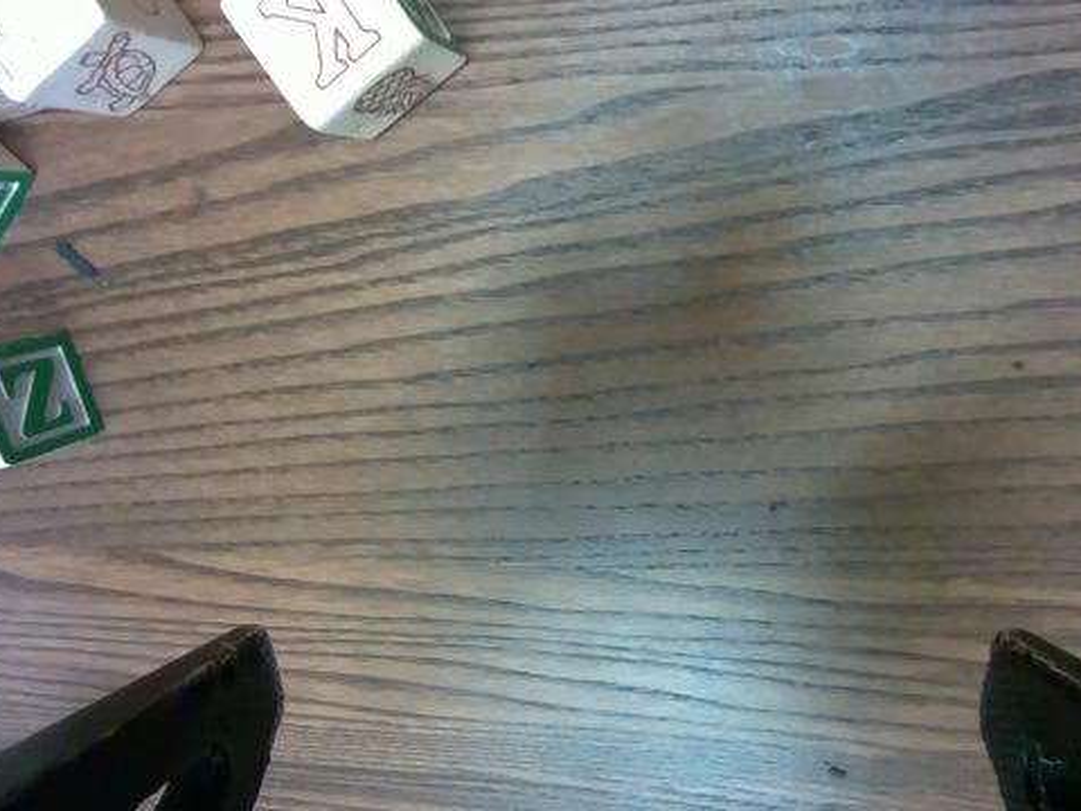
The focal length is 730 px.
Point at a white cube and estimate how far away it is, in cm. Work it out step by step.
Location: (359, 55)
Endpoints: (264, 68), (458, 68)
Apparent span = 458 - 264 = 194 px
True span ≈ 4.0 cm
Depth = focal length × true span / apparent span = 730 × 4.0 / 194 = 15.1 cm
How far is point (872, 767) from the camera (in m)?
0.203
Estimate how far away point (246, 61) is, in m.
0.172
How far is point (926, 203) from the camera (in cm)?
16.1
